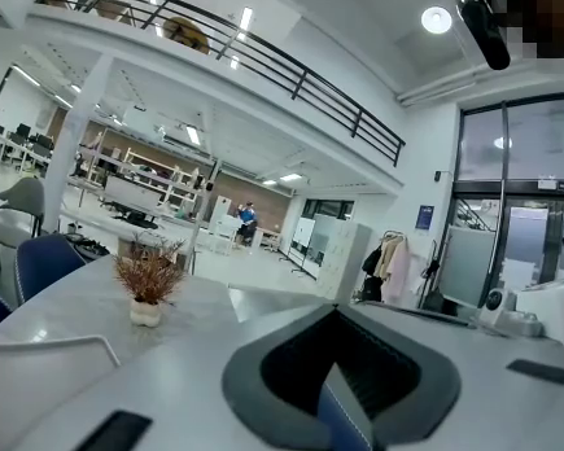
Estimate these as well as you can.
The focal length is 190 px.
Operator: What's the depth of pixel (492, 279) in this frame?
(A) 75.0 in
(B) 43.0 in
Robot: A
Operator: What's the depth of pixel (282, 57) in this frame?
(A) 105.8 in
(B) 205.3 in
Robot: A
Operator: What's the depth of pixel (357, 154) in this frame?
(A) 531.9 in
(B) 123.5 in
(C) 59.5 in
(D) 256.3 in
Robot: B
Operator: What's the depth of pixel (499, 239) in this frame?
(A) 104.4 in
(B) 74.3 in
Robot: B
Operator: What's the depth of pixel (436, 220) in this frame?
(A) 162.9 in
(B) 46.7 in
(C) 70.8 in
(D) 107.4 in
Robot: D
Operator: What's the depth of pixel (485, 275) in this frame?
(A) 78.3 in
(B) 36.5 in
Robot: A
